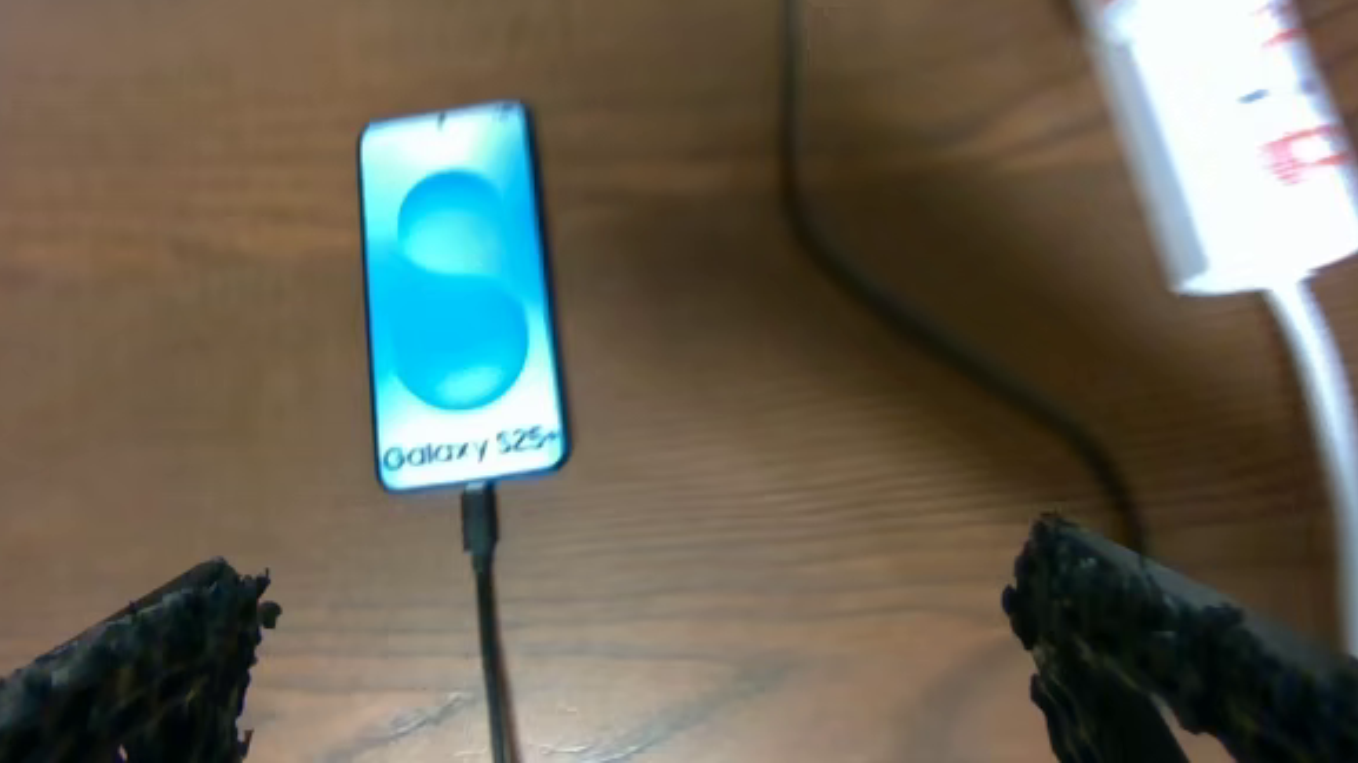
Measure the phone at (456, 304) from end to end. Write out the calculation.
True span: about 15.4 cm
Endpoints: (437, 113), (475, 480)
Span in the image = sqrt((475 - 437)^2 + (480 - 113)^2) = 369 px
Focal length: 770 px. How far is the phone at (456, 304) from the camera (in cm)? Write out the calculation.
Depth = focal length * true span / span in the image = 770 * 15.4 / 369 = 32.1 cm
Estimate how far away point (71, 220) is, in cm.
32.8
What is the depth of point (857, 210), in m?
0.312
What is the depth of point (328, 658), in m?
0.280
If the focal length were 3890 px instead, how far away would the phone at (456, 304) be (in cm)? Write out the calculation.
Depth = focal length * true span / span in the image = 3890 * 15.4 / 369 = 162.3 cm
